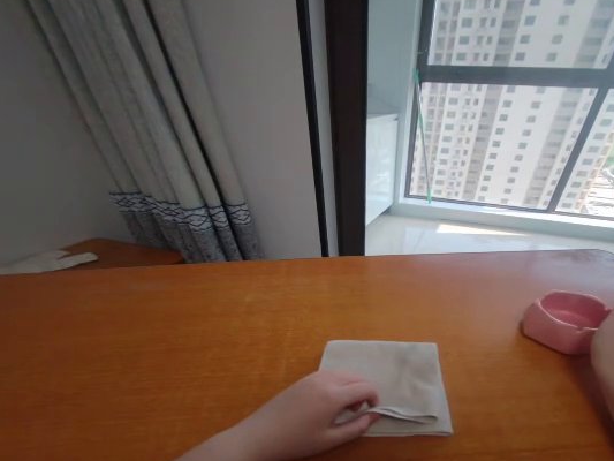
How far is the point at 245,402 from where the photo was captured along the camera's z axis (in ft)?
1.207

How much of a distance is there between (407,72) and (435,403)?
7.347ft

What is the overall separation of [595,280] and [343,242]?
780 millimetres

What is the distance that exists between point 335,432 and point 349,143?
0.921 metres

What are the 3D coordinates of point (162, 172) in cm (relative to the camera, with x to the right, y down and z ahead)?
(-34.2, -18.0, 101.9)

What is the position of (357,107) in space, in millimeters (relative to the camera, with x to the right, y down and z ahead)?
(139, -411, 981)

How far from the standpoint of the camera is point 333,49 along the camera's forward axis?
0.919 meters

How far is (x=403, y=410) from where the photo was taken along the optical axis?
0.296m

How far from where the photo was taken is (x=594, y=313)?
1.211ft

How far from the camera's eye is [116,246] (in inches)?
54.76

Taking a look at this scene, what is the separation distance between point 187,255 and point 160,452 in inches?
36.16

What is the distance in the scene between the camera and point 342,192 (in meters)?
1.103

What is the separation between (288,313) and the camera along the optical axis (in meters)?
0.515

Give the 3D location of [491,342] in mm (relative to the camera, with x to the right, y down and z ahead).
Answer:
(233, 186, 395)

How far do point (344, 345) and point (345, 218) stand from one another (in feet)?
2.554

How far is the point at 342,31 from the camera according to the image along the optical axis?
89.3 centimetres

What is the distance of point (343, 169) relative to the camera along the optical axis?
1065 mm
